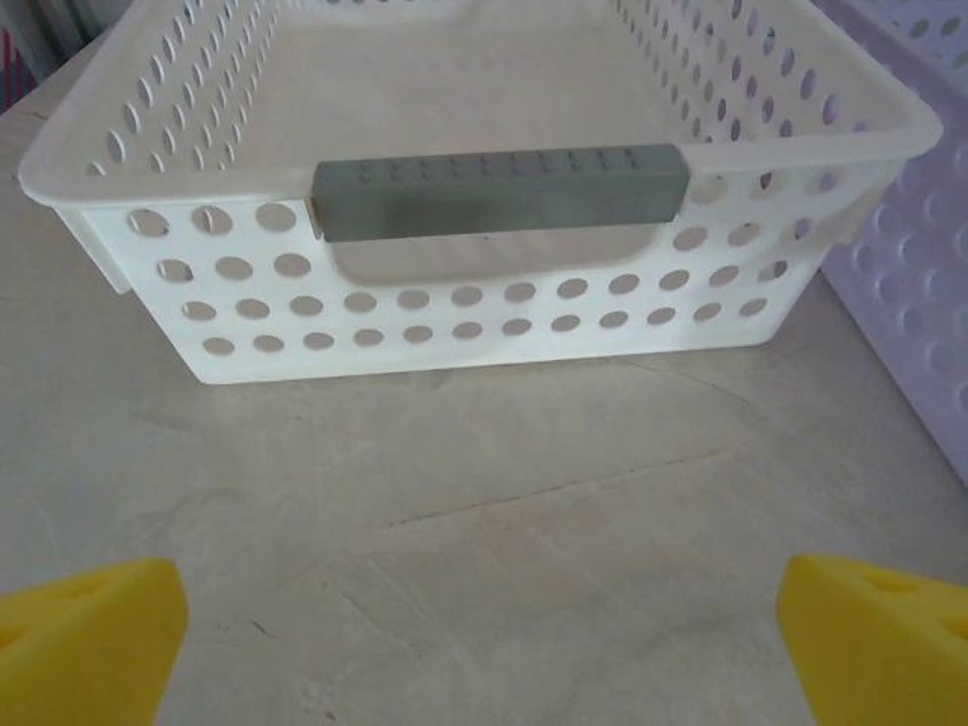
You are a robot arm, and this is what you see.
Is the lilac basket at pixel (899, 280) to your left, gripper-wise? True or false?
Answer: false
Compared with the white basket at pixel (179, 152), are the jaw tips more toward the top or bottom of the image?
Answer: bottom
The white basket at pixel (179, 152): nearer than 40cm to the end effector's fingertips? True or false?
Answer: true
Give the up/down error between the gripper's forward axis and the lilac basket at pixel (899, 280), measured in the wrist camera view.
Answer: 1.7cm up
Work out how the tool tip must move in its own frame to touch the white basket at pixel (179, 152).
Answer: 9.7cm left; 5.0cm up; 13.5cm forward
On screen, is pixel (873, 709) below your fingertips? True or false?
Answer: true
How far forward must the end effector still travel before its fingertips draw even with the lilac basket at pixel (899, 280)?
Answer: roughly 10.5cm
